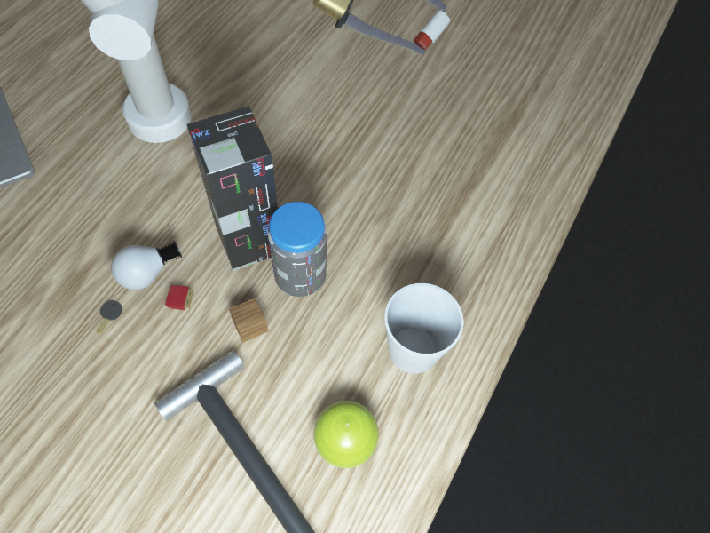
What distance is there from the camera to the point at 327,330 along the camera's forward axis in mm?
822

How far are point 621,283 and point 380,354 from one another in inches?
48.91

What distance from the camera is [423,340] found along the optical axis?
817mm

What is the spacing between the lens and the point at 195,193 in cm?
91.2

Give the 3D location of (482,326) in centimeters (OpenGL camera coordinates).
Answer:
(16.7, -7.9, -83.4)

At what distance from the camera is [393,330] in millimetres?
801

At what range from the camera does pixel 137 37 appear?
0.782 m

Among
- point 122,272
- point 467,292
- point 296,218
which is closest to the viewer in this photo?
point 296,218

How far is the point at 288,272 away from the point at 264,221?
0.231 feet

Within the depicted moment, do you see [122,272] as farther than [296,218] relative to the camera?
Yes

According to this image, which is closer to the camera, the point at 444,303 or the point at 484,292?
the point at 444,303

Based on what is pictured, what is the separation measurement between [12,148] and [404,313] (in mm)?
617

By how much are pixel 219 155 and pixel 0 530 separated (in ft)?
1.561

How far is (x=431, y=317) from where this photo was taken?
2.601ft

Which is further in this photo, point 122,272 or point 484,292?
point 484,292

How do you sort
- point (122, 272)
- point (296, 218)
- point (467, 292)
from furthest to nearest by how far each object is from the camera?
point (467, 292) → point (122, 272) → point (296, 218)

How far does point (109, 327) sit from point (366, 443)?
0.365 metres

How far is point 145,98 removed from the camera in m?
0.892

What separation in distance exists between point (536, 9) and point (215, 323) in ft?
2.598

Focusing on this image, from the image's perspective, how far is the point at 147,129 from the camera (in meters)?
0.922

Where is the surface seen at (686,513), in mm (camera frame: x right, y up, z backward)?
(797, -594, -1526)

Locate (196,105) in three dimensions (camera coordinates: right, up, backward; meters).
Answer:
(-0.247, 0.251, -0.989)

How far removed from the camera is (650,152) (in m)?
2.044
